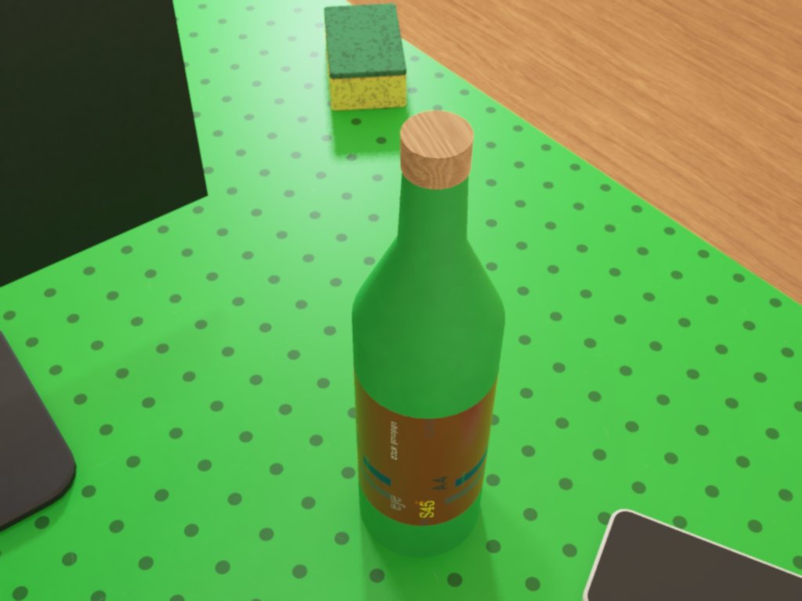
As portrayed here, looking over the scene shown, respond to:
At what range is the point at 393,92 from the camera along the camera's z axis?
89.0cm

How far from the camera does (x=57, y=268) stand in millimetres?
777

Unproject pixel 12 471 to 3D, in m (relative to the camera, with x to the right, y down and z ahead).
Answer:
(-0.245, 0.108, 0.651)

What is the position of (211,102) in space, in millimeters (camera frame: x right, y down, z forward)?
(-166, -175, 907)

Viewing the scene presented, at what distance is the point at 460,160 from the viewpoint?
418 millimetres

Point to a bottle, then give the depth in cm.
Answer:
[426, 354], 48.0 cm

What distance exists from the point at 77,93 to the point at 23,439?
239mm

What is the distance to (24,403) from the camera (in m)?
0.685

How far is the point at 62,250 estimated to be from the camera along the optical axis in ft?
2.049

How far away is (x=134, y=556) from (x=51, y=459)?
87mm

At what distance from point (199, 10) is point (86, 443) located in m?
0.493

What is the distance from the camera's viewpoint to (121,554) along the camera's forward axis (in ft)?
2.052

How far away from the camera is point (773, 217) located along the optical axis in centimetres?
176.3

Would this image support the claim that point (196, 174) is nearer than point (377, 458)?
No

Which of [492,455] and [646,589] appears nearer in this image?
[646,589]

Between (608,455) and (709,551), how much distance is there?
88 millimetres

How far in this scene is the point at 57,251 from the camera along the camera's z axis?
2.044 feet

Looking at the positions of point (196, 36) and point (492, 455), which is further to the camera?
point (196, 36)
